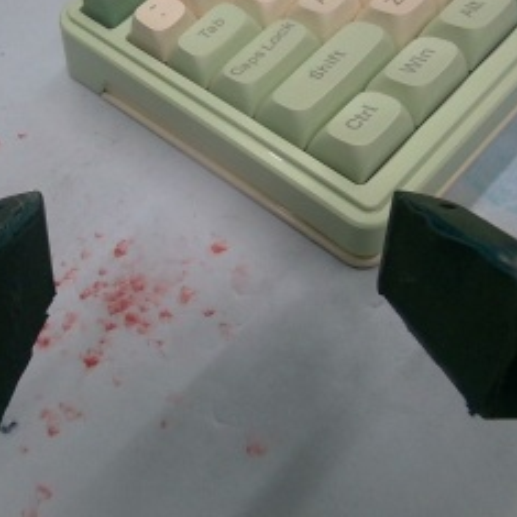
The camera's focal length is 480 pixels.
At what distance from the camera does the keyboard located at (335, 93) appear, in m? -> 0.127 meters
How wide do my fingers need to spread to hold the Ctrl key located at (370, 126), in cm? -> 2.2 centimeters
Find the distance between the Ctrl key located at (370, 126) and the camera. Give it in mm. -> 119 millimeters
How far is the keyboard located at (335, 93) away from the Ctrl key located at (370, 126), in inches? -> 0.6 inches
